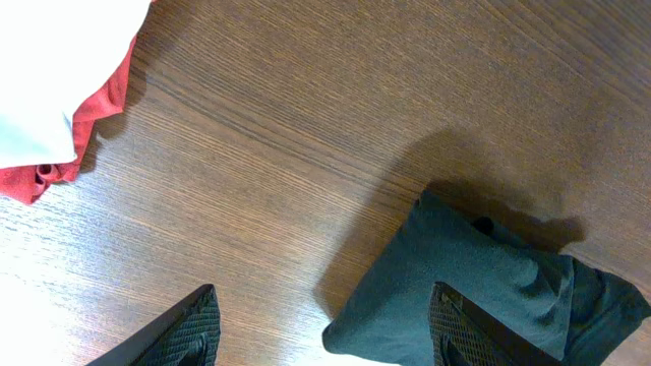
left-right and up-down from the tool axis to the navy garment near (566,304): right: 0.213 metres, down: 0.151 metres
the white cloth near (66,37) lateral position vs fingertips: left: 0.152 metres
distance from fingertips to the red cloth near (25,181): 0.247 metres
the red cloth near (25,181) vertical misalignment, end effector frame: down: 0.026 metres
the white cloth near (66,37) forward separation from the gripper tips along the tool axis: 0.139 metres
